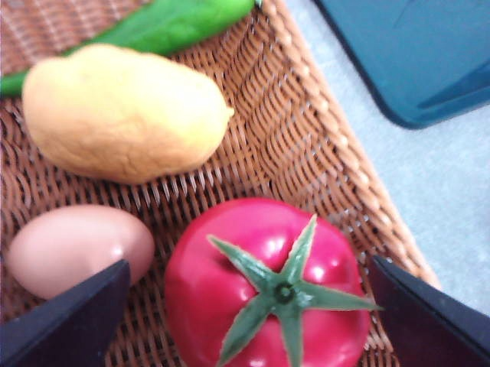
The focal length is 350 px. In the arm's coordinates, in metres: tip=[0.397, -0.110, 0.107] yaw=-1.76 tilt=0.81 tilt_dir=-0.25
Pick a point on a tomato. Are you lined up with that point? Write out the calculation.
Tomato: at (264, 287)
Going straight down, the gripper lands at: (253, 267)
Error right in the image ≈ 0.004 m
Error up in the image ≈ -0.006 m
Image right, in the arm's axes = (cos(yaw), sin(yaw)) = (cos(-1.76), sin(-1.76)) = (-0.188, -0.982)
Image up, in the arm's axes = (-sin(yaw), cos(yaw)) = (0.982, -0.188)
Move = error right * image right + error up * image up = 0.004 * (-0.188, -0.982) + (-0.006) * (0.982, -0.188) = (-0.007, -0.003) m
Goal = tip + move = (0.397, -0.110) + (-0.007, -0.003) = (0.390, -0.113) m
Length of the move = sqrt((-0.007)^2 + (-0.003)^2) = 0.008 m
Lined up (within 0.02 m)? 0.008 < 0.02, so yes
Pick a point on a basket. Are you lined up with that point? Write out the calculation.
Basket: at (306, 146)
Going straight down, the gripper lands at: (253, 267)
Error right in the image ≈ 0.030 m
Error up in the image ≈ 0.070 m
Image right, in the arm's axes = (cos(yaw), sin(yaw)) = (cos(-1.76), sin(-1.76)) = (-0.188, -0.982)
Image up, in the arm's axes = (-sin(yaw), cos(yaw)) = (0.982, -0.188)
Move = error right * image right + error up * image up = 0.030 * (-0.188, -0.982) + 0.070 * (0.982, -0.188) = (0.063, -0.043) m
Goal = tip + move = (0.397, -0.110) + (0.063, -0.043) = (0.460, -0.153) m
Length of the move = sqrt(0.063^2 + (-0.043)^2) = 0.076 m
Lined up (within 0.02 m)? 0.076 >= 0.02, so no
